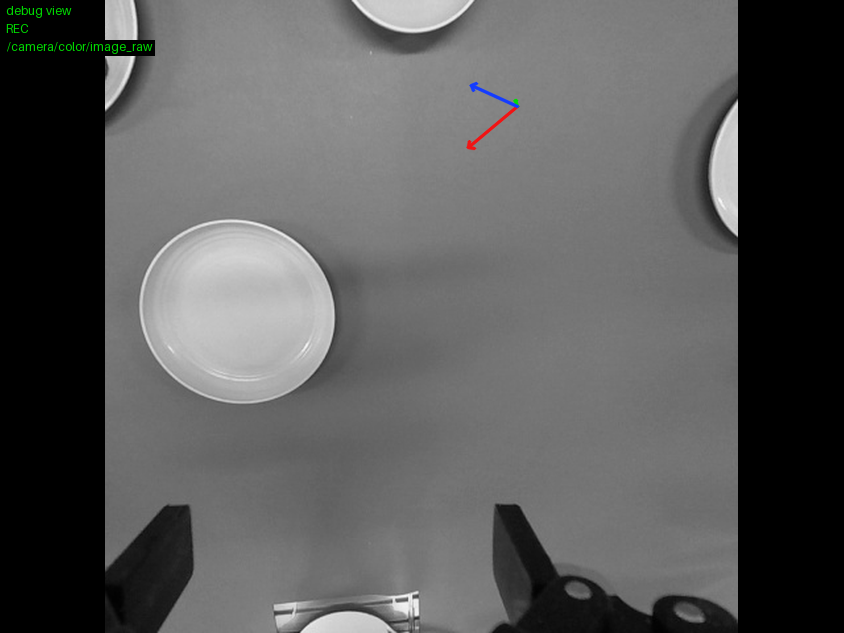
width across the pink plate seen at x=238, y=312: 7.8 inches
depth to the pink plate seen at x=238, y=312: 21.6 inches
